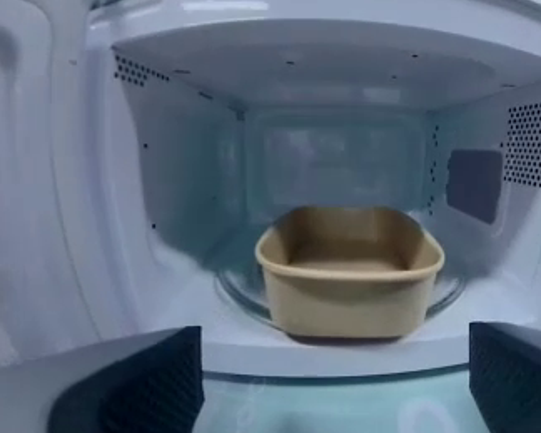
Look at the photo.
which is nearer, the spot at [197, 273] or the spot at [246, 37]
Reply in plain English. The spot at [246, 37], by the look of it.
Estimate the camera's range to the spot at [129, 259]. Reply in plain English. It's about 166 mm away.
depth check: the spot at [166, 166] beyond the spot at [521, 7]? Yes
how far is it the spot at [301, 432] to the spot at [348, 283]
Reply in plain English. 112 mm
